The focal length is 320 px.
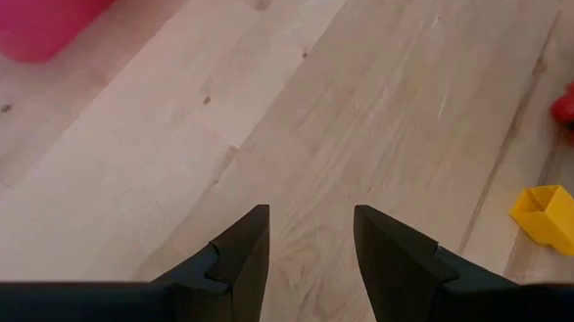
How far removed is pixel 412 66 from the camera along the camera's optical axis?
0.28 metres

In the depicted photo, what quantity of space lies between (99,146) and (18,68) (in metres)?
0.07

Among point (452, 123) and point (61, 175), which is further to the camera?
point (452, 123)

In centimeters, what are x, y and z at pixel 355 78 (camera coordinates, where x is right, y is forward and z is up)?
(5.5, 26.1, 6.7)

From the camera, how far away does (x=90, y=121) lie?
203 millimetres

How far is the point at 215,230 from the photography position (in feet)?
0.69

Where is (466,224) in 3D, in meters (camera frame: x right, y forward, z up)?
(0.149, 0.262, -0.053)

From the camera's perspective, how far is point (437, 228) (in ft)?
0.83

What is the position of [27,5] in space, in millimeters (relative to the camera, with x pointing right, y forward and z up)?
(-129, 157, 78)

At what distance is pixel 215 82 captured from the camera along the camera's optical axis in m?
0.23

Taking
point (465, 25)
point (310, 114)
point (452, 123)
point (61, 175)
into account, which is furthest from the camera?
point (465, 25)

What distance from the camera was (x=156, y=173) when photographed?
20.7cm

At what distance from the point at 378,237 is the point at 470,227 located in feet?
0.74

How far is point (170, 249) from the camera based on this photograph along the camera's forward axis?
201 millimetres

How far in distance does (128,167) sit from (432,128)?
239 millimetres

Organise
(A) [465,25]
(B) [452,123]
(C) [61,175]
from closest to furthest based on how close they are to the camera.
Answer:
(C) [61,175] → (B) [452,123] → (A) [465,25]

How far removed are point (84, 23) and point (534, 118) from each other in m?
0.39

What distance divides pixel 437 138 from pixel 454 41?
100mm

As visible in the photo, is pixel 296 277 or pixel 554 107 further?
pixel 554 107

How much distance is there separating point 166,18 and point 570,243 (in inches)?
14.20

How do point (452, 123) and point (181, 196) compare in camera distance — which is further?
point (452, 123)

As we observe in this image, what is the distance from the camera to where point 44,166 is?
19.1cm

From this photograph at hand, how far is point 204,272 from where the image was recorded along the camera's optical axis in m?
0.06
